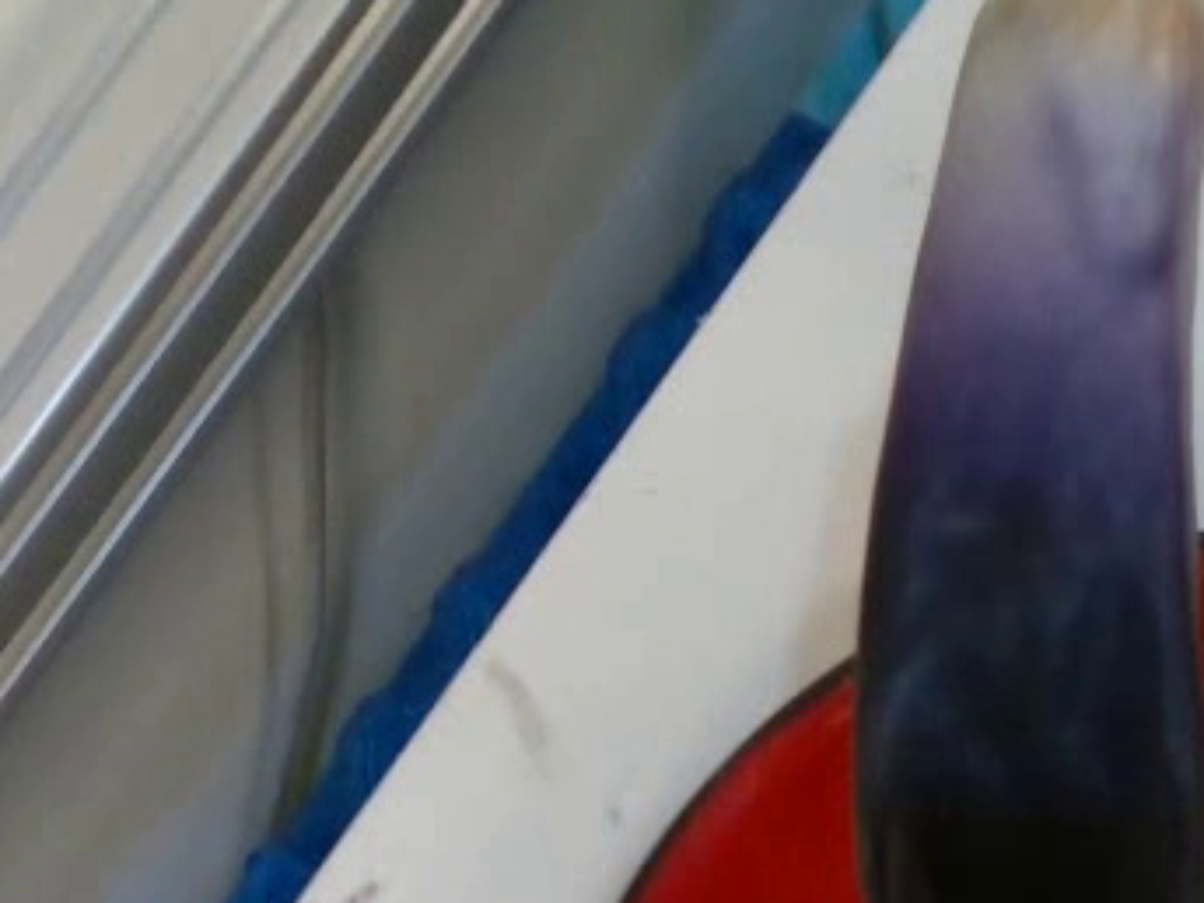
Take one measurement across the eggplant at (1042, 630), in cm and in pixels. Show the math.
Physical size ≈ 2.4 cm
Endpoints: (861, 636), (1200, 625)
Apparent size = √((1200 - 861)² + (636 - 625)²) = 339 px
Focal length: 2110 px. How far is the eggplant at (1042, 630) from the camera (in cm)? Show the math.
Distance = focal length · physical size / apparent size = 2110 · 2.4 / 339 = 14.9 cm
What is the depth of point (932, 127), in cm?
42.9
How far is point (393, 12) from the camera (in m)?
0.499
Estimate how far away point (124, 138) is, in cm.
49.7
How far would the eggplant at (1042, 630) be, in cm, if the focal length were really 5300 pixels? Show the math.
Distance = focal length · physical size / apparent size = 5300 · 2.4 / 339 = 37.5 cm
